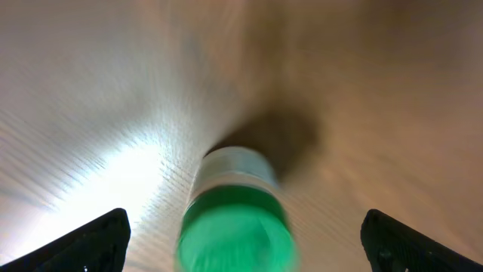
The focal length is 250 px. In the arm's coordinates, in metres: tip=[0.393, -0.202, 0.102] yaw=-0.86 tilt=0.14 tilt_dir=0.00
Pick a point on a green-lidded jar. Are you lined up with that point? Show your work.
Green-lidded jar: pixel (235, 239)
Going straight down, the gripper lands at: (229, 134)
Gap right in the image ≈ 0.000 m
Gap up in the image ≈ -0.026 m
Image right, in the arm's axes = (cos(yaw), sin(yaw)) = (cos(-0.86), sin(-0.86)) = (0.652, -0.758)
Image up, in the arm's axes = (-sin(yaw), cos(yaw)) = (0.758, 0.652)
Move = gap right * image right + gap up * image up = 0.000 * (0.652, -0.758) + (-0.026) * (0.758, 0.652) = (-0.020, -0.017) m
Target = tip + move = (0.393, -0.202) + (-0.020, -0.017) = (0.373, -0.219) m
Distance to move = sqrt((-0.020)^2 + (-0.017)^2) = 0.026 m
Lined up (within 0.02 m)? 0.026 >= 0.02, so no
